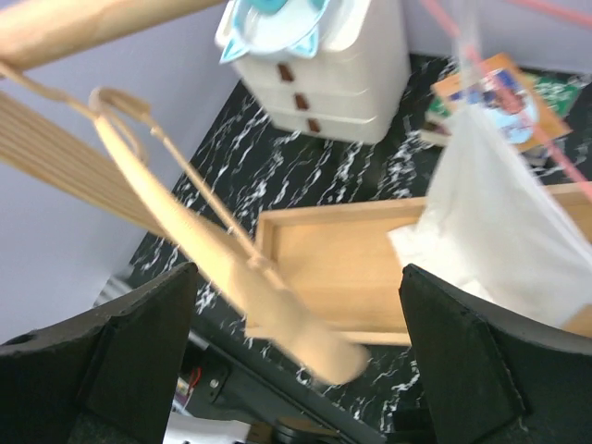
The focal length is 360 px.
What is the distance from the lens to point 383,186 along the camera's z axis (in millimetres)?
696

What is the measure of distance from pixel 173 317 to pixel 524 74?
720mm

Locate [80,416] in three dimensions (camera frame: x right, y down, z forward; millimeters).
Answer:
(-44, 39, 72)

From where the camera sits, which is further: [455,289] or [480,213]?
[480,213]

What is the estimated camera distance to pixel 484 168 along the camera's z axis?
1.260 feet

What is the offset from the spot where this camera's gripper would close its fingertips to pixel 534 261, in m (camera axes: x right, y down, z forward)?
(0.261, 0.020, 0.247)

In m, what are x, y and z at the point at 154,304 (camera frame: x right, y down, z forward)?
(-0.043, 0.023, 0.107)

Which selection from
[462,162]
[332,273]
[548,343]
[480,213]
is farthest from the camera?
[332,273]

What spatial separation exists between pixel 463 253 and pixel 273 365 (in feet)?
1.248

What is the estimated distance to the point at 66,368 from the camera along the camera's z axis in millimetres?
68

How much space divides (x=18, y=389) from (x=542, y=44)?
2.658 feet

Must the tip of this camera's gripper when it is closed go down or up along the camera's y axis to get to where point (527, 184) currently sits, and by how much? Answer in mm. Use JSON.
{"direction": "up", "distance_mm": 57}

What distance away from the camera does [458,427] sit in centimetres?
9.5

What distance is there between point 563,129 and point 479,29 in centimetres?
24.3

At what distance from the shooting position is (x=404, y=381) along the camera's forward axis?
1.856 feet

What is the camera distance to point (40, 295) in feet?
2.448

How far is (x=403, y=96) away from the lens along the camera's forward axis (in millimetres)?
752

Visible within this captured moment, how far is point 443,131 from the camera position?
25.95 inches

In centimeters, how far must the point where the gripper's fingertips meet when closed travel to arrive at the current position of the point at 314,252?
54.4

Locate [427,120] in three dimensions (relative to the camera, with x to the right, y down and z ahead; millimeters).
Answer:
(241, -198, 677)

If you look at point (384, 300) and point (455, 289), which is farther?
point (384, 300)

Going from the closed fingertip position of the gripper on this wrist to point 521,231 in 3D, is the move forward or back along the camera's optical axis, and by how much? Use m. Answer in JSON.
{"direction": "forward", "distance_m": 0.242}

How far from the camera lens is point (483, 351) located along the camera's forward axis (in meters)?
0.081

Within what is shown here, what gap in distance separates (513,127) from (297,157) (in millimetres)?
412

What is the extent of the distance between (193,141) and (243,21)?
0.385 m

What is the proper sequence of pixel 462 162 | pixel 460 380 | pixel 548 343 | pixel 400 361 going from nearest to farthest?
pixel 548 343, pixel 460 380, pixel 462 162, pixel 400 361

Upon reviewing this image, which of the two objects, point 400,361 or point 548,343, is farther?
point 400,361
